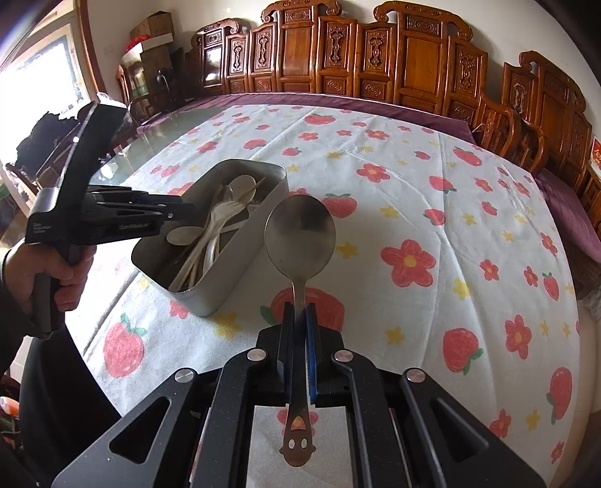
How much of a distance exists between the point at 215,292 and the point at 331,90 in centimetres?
129.2

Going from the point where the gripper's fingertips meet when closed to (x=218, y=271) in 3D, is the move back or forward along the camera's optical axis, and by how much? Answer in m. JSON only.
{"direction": "forward", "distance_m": 0.080}

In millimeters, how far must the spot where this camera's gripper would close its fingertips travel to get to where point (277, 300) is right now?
109

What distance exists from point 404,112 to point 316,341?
112.4 cm

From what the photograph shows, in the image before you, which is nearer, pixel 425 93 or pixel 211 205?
pixel 211 205

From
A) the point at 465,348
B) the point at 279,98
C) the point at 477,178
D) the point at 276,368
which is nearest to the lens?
the point at 276,368

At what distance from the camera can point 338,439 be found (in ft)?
0.480

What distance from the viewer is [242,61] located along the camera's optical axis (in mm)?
1118

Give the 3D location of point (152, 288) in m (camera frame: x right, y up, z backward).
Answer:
(-0.189, -0.046, -0.253)

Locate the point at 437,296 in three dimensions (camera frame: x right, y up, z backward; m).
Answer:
(0.151, -0.047, -0.217)

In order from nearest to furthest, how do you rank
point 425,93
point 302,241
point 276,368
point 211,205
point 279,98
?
1. point 276,368
2. point 302,241
3. point 211,205
4. point 425,93
5. point 279,98

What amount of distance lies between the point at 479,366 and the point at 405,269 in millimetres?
143

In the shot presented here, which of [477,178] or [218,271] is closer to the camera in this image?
[218,271]

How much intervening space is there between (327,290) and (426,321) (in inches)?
4.34

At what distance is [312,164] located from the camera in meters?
0.384

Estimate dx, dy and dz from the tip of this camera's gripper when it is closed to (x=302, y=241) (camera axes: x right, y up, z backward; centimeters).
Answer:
(0.1, 4.3, -0.7)

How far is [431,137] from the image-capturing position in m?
0.453

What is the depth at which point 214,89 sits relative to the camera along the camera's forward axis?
133.4 centimetres

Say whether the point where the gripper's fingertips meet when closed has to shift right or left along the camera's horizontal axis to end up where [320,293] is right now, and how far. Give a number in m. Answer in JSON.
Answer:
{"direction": "right", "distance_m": 0.021}

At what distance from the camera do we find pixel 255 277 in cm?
25.4

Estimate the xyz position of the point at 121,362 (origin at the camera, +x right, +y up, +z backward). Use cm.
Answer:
(-21.2, -13.0, -19.1)

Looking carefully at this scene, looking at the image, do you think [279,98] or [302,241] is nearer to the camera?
[302,241]

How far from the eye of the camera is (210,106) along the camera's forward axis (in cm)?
111.7

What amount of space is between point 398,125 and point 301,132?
25.6 centimetres

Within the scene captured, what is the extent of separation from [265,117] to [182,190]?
13.61 inches

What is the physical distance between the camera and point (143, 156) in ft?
1.769

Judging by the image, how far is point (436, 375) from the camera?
6.62 inches
